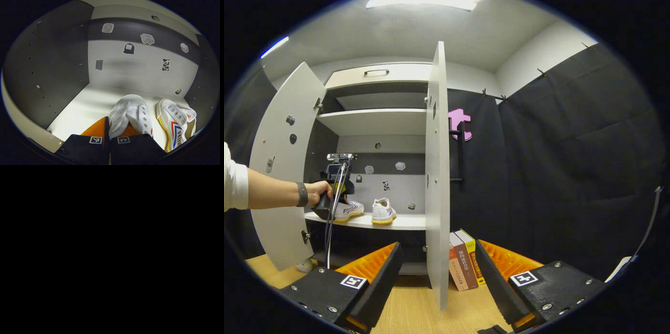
Could you estimate how much farther the spot at pixel column 492, row 133 is from the camera than the spot at pixel column 555, row 221?
a) 4.4 inches b) 8.6 inches c) 16.9 inches

c) 16.9 inches

If I'm looking through this camera, how far away is the spot at pixel column 534, row 233?
a) 6.5 inches b) 17.7 inches c) 10.7 inches d) 29.3 inches

d) 29.3 inches

Report the depth value at the spot at pixel column 503, row 210.
a) 114.8 inches b) 65.3 inches c) 37.2 inches d) 21.2 inches

c) 37.2 inches

i need the depth for the spot at pixel column 475, row 124
a) 16.1 inches b) 68.4 inches c) 26.1 inches d) 42.2 inches

d) 42.2 inches

Checking: how far is the striped shoe at column 350, row 209 from my camera right now?
a) 2.7 inches b) 9.4 inches c) 17.5 inches d) 5.0 inches

c) 17.5 inches

Estimate the distance from the camera to the spot at pixel column 497, row 101.
a) 48.2 inches b) 22.6 inches

a) 48.2 inches

Camera-to-spot at pixel column 476, row 68 range?
a) 72.3 inches b) 50.7 inches

a) 72.3 inches

How far is the striped shoe at column 350, row 209 from the spot at pixel column 475, row 124?
a) 38.8 inches b) 77.7 inches

a) 38.8 inches

